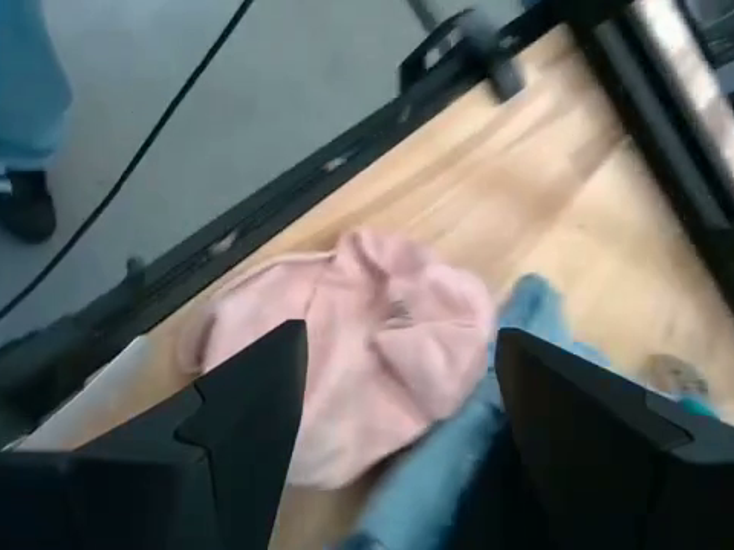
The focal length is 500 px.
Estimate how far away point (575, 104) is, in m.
0.333
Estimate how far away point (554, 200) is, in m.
0.302
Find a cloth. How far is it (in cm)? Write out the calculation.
Pixel: (395, 310)
Opposite edges: (272, 261), (427, 426)
Apparent size = √((427 - 272)² + (426 - 261)²) = 226 px
Actual size ≈ 9.6 cm
Distance from the camera = focal length × actual size / apparent size = 500 × 9.6 / 226 = 21.2 cm
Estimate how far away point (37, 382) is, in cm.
15.8
